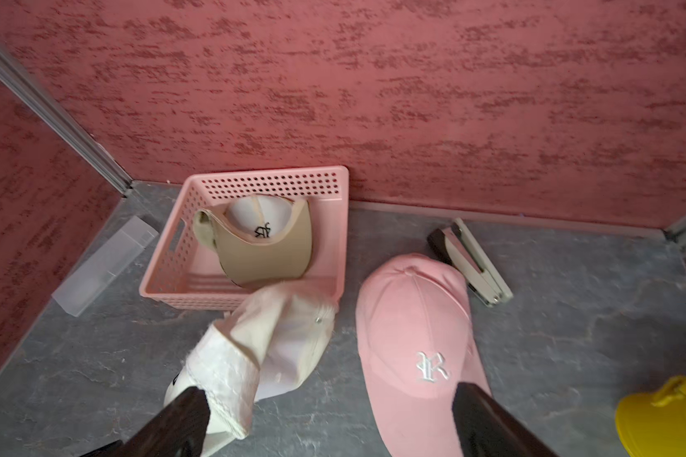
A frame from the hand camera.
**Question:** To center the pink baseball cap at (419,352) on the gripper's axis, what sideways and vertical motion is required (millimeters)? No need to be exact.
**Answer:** right 113 and down 181

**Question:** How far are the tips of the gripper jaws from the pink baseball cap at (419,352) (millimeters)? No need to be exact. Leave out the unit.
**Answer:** 287

